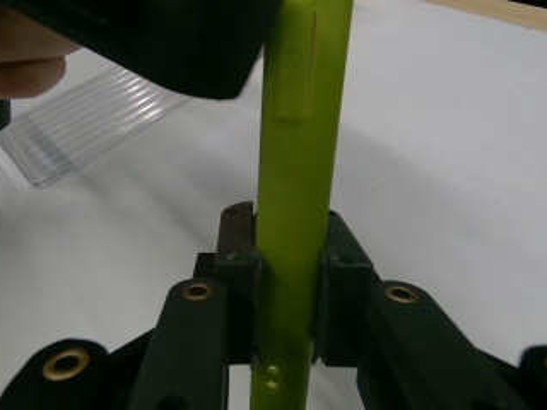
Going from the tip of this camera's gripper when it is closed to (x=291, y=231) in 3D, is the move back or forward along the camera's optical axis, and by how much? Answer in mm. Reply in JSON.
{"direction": "back", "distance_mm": 44}

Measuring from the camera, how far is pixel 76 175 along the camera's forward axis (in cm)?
24.2

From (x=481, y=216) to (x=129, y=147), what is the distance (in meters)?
0.226

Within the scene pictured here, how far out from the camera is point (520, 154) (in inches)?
9.65

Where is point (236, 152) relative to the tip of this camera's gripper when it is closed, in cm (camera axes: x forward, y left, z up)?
(13.9, 2.4, 4.2)

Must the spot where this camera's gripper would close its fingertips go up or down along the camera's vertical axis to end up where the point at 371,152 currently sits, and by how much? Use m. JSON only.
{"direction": "up", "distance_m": 0.041}

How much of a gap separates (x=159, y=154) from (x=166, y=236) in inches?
2.81

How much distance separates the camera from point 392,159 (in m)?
0.244

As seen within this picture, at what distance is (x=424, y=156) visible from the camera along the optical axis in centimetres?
24.6

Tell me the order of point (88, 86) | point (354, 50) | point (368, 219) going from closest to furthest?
point (368, 219) < point (88, 86) < point (354, 50)

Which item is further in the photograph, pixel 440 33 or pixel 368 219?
pixel 440 33

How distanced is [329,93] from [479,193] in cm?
18.7

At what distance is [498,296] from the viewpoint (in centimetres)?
18.4

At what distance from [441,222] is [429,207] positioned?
11 millimetres

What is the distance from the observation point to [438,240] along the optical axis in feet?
0.671

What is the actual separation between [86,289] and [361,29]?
32.5cm

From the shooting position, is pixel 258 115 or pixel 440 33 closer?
pixel 258 115

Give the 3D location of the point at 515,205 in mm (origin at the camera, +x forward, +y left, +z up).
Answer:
(219, -134, 0)

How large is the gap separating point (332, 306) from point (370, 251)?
0.135m

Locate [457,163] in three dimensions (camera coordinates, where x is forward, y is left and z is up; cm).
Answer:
(24.1, -11.4, 2.6)

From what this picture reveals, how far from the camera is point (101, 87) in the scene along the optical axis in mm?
307

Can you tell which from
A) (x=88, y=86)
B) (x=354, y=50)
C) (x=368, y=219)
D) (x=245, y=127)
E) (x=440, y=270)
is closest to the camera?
(x=440, y=270)

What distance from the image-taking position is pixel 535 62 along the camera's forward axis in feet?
1.019

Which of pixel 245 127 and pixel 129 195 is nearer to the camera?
pixel 129 195

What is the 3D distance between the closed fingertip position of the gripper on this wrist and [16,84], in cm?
11.4

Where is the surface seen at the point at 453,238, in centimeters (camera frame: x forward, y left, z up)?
(20.6, -9.5, -1.8)

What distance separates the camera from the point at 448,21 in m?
0.361
